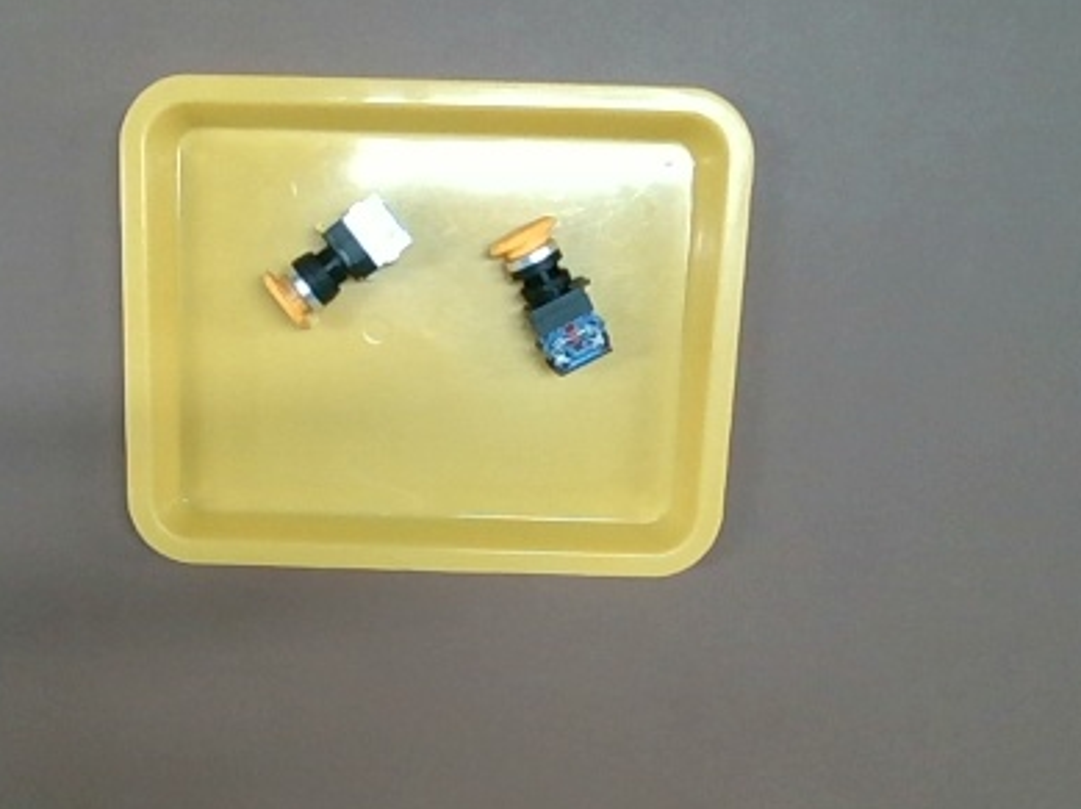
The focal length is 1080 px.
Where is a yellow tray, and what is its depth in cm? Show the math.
Location: (394, 436)
Edges: (126, 317), (736, 333)
Apparent size = √((736 - 126)² + (333 - 317)²) = 610 px
Physical size ≈ 32.9 cm
Distance = focal length × physical size / apparent size = 1080 × 32.9 / 610 = 58.2 cm
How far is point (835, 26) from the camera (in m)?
0.567
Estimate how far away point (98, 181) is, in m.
0.593
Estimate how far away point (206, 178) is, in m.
0.590
